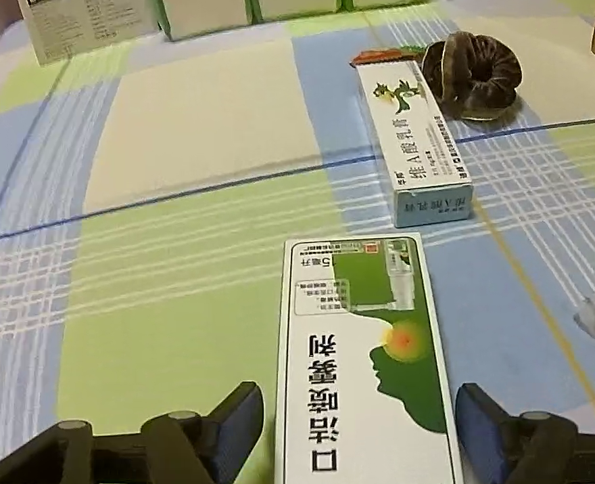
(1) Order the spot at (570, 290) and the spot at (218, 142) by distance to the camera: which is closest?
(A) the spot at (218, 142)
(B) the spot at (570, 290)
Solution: (B)
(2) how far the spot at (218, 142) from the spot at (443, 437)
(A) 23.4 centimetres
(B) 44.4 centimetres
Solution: (A)
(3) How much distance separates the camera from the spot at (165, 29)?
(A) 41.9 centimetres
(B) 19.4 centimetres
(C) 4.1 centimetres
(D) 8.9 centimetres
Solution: (A)
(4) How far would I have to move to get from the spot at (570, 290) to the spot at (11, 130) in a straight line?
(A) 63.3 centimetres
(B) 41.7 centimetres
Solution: (B)
